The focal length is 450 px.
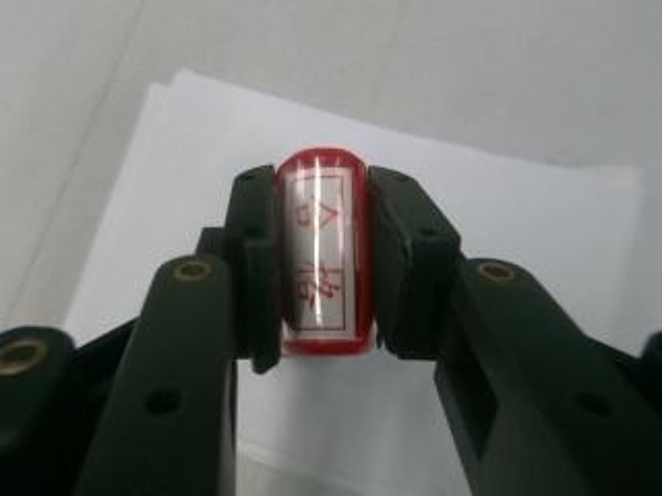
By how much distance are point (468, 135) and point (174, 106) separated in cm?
9.6

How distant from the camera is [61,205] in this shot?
140 millimetres

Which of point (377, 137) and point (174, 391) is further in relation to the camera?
point (377, 137)

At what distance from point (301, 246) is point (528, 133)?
0.090 metres

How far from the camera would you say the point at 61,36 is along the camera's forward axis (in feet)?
0.496

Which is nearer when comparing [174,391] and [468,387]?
[174,391]

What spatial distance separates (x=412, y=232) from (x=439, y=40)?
0.319ft

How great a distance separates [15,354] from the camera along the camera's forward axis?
0.057 m

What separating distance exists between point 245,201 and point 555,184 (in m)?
0.099

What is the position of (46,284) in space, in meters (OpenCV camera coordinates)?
(-0.092, 0.012, 0.136)

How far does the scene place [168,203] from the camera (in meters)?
0.139

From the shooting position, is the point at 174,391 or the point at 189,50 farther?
the point at 189,50

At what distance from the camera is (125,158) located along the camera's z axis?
14.3 cm

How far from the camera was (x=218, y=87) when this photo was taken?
0.147m

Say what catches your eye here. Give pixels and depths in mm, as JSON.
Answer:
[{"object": "red stamp", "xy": [323, 253], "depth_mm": 102}]

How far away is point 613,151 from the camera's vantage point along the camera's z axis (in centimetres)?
14.7

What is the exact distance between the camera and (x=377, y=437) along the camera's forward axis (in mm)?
127

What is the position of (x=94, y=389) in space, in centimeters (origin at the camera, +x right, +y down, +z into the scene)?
(-3.7, 2.2, 6.6)
